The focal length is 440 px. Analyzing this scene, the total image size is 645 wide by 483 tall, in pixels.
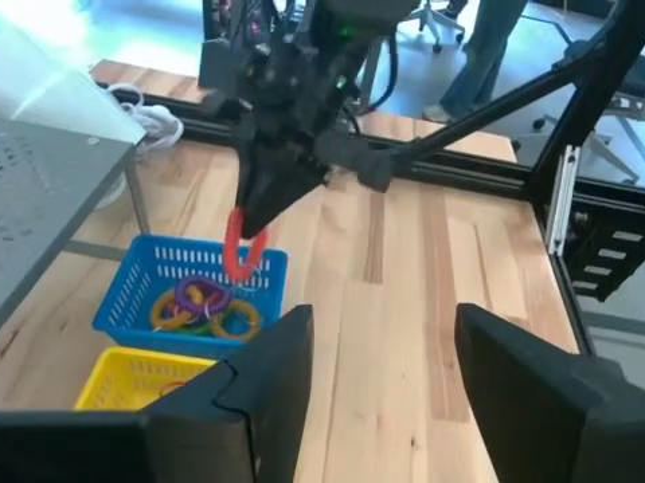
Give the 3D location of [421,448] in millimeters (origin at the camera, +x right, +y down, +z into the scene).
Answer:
(89, 187, 384)

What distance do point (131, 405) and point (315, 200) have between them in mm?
337

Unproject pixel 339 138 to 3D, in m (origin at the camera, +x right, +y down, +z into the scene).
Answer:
(0.011, -0.066, 0.280)

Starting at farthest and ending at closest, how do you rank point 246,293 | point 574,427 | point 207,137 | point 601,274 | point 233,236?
point 601,274 > point 207,137 > point 246,293 > point 233,236 > point 574,427

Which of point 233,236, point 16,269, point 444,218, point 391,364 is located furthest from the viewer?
point 444,218

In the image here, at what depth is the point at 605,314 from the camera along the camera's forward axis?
1661 millimetres

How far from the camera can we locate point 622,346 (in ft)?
5.097

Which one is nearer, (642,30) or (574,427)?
(574,427)

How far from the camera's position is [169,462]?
38 millimetres

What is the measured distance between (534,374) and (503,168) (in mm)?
683

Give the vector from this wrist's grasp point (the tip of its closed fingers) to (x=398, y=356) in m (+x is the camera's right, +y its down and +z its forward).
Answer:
(0.063, 0.100, 0.340)

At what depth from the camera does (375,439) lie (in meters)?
0.385

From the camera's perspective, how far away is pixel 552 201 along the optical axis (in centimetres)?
60.4

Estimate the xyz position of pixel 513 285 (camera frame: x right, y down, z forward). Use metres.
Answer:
(0.244, 0.055, 0.537)

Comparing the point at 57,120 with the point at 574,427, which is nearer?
the point at 574,427

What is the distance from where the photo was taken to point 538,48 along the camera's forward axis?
11.361 feet

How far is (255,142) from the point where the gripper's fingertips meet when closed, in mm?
246

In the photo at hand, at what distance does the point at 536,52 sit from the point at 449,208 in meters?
3.471

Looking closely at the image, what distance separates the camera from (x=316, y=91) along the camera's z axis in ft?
1.006

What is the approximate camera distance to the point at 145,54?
2.555 metres

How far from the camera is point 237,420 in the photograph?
55 mm

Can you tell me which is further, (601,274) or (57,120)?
(601,274)

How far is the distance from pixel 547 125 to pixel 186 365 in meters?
2.754

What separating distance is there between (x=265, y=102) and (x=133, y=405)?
280mm

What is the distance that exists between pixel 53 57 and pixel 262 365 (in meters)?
0.518

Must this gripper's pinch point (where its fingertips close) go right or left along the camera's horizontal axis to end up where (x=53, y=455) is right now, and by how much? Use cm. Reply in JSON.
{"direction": "left", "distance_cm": 3.9}

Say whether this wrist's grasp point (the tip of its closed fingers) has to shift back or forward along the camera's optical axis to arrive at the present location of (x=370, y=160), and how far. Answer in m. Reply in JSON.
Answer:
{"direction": "forward", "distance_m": 0.175}
